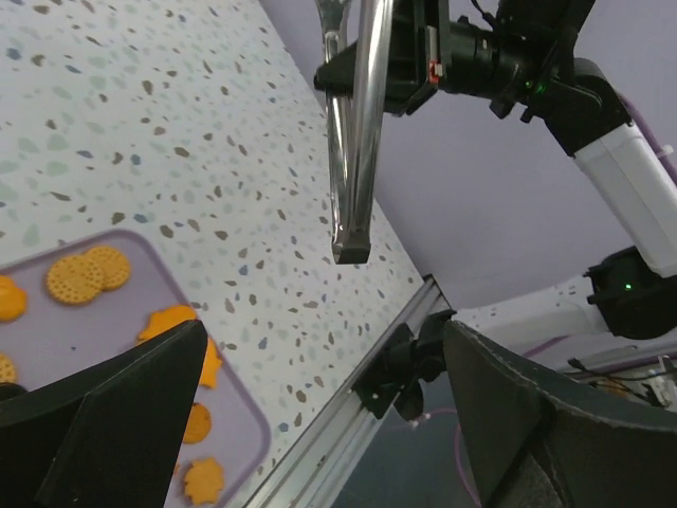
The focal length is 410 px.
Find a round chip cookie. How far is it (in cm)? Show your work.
Pixel: (76, 275)
Edges: (75, 255), (75, 304)
Size in pixels = 304 - 255 = 49 px
Actual size ~ 4.7 cm
Depth = focal length * actual size / size in pixels = 410 * 4.7 / 49 = 39.3 cm
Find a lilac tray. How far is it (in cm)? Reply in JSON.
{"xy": [99, 330], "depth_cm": 40.0}
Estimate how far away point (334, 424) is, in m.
0.57
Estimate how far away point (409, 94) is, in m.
0.34
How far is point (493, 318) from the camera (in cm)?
54.8
